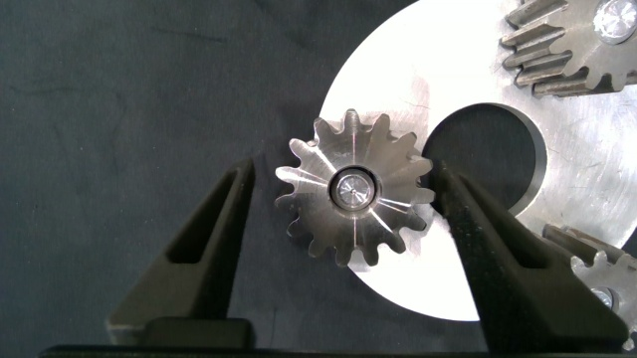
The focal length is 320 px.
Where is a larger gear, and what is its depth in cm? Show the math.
Pixel: (356, 194)
Endpoints: (351, 109), (356, 247)
Span in the image = sqrt((356 - 351)^2 + (247 - 109)^2) = 138 px
Physical span ≈ 4.6 cm
Distance from the camera = focal length * physical span / span in the image = 320 * 4.6 / 138 = 10.7 cm
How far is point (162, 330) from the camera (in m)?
0.06
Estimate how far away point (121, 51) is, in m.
0.13
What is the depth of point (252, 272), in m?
0.15
